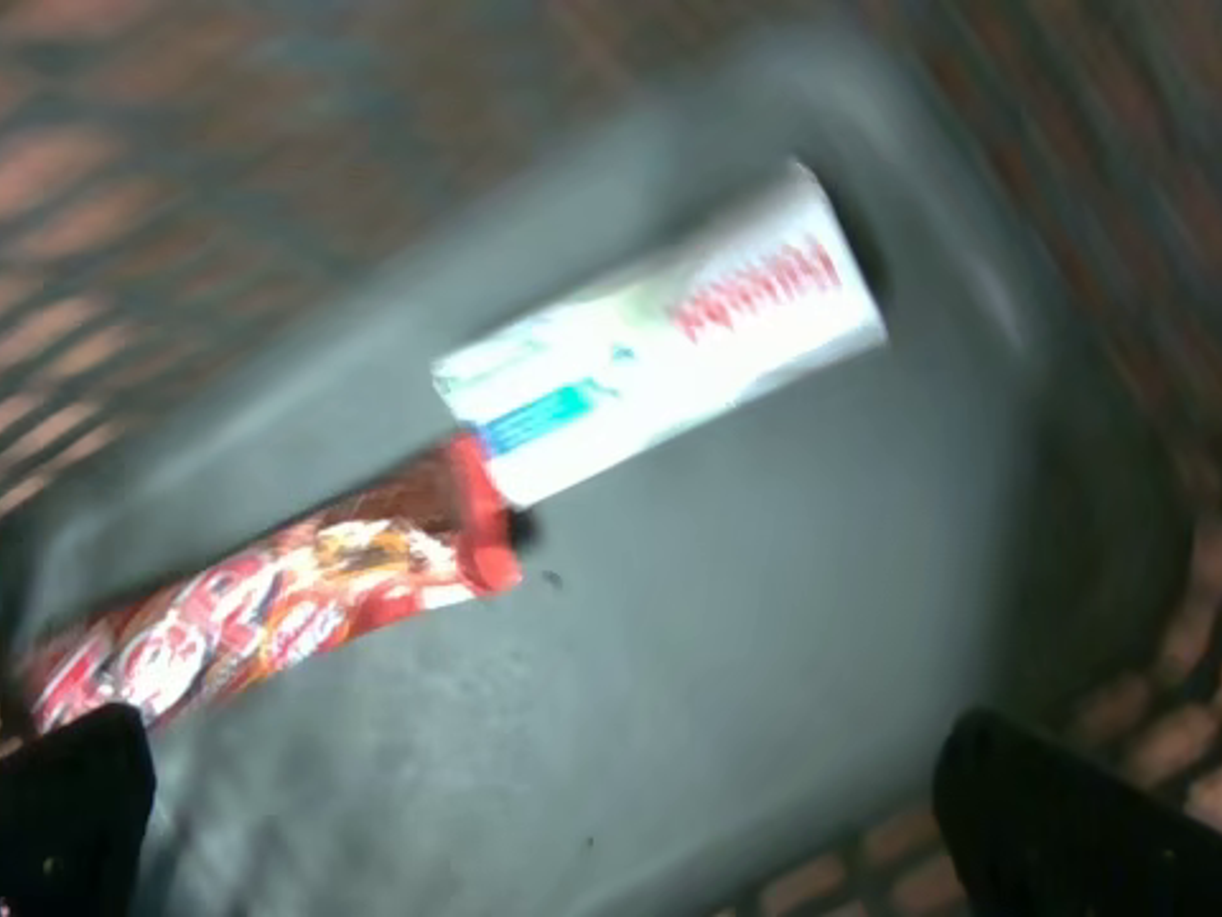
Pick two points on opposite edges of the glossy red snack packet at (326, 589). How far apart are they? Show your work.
True span ≈ 16.7 cm
Edges: (45, 730), (503, 502)
Span in pixels = √((503 − 45)² + (730 − 502)²) = 512 px
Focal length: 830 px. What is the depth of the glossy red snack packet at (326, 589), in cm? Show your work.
Distance from the camera = focal length × true span ÷ span in pixels = 830 × 16.7 ÷ 512 = 27.1 cm
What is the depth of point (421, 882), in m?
0.285
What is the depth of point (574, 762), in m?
0.278
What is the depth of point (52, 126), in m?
0.133
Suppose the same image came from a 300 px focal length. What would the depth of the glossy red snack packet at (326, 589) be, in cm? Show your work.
Distance from the camera = focal length × true span ÷ span in pixels = 300 × 16.7 ÷ 512 = 9.8 cm
